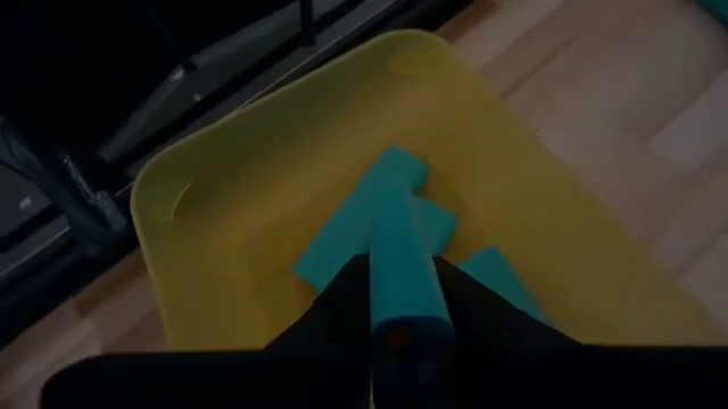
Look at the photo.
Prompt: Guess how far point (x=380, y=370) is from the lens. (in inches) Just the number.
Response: 3

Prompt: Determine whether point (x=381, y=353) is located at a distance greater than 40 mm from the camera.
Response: Yes.

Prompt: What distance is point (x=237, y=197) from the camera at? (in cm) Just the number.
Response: 17

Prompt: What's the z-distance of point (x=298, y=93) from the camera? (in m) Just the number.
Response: 0.14

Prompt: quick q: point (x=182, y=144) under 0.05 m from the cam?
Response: No.

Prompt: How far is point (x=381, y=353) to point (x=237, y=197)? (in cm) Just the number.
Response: 12

